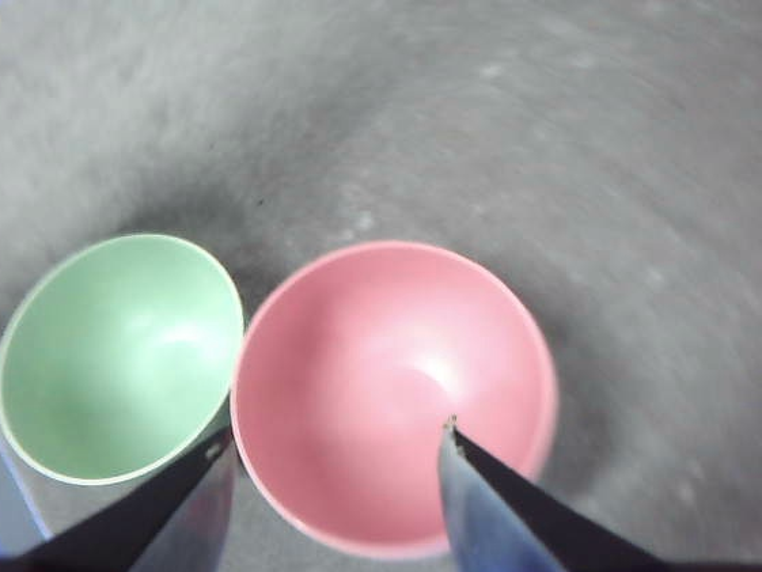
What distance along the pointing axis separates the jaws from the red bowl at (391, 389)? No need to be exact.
8 in

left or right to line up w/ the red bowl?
right

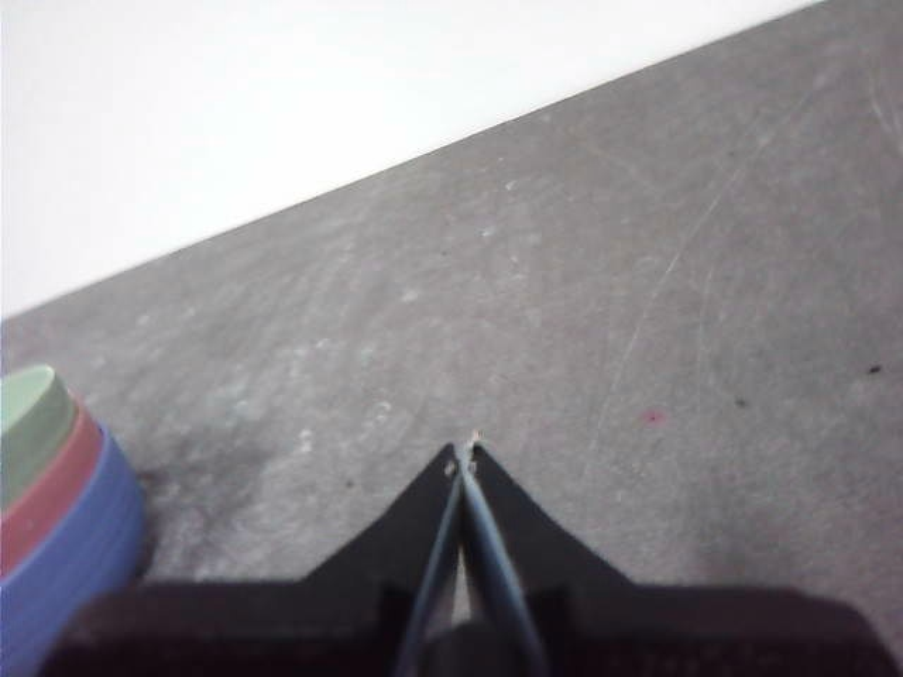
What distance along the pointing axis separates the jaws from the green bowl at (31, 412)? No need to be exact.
5 in

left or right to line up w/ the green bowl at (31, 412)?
left

